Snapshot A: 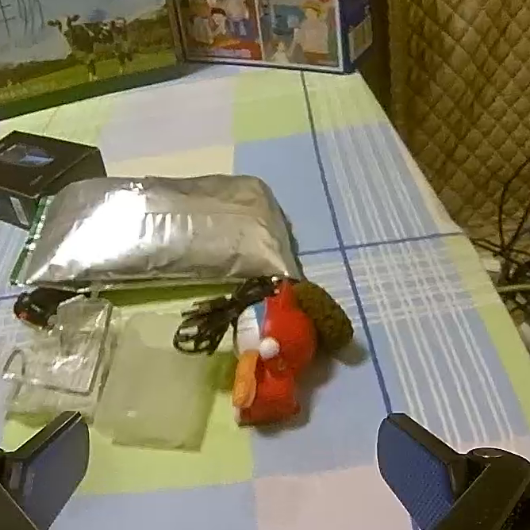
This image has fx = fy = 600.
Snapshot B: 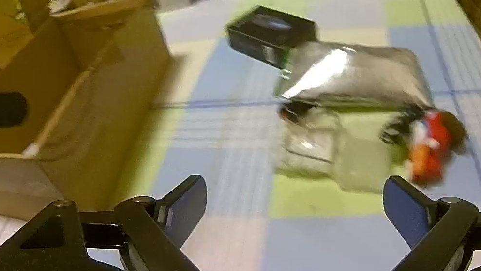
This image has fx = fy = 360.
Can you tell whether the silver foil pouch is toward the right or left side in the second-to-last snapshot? Left.
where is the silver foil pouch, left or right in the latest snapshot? Right.
